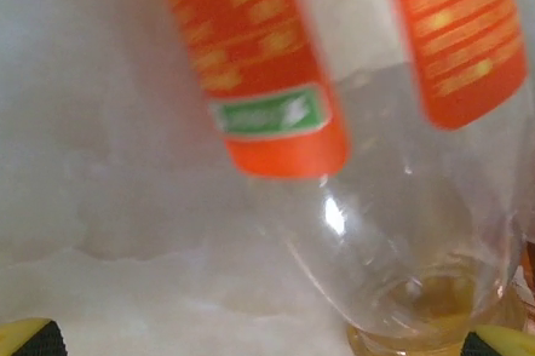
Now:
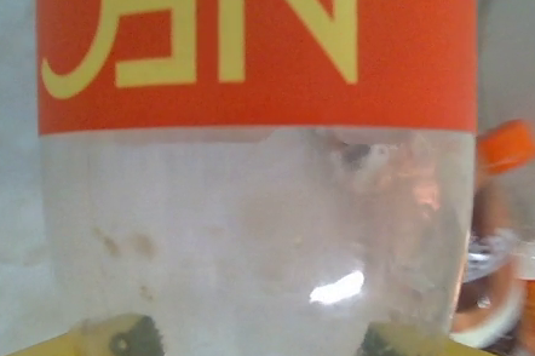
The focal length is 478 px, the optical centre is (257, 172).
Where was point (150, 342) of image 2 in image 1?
moved
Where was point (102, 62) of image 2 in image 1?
moved
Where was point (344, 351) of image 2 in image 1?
moved
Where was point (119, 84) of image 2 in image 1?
moved
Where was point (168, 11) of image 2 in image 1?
out of view
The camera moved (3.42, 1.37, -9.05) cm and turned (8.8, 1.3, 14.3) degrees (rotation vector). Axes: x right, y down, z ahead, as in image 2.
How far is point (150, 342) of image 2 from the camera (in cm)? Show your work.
In image 1: it moved, so can't triangulate
Depth ≈ 6.5 cm
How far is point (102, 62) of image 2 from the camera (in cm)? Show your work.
In image 1: it moved, so can't triangulate
Depth ≈ 6.3 cm
